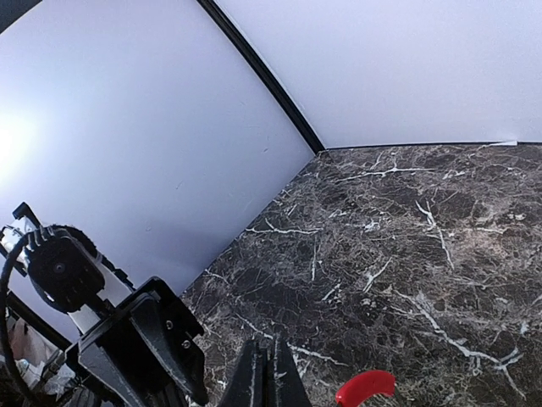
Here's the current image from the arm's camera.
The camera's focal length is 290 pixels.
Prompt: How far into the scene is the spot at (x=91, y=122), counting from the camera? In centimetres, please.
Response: 65.1 centimetres

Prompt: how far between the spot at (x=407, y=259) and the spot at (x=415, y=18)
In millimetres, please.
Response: 414 millimetres

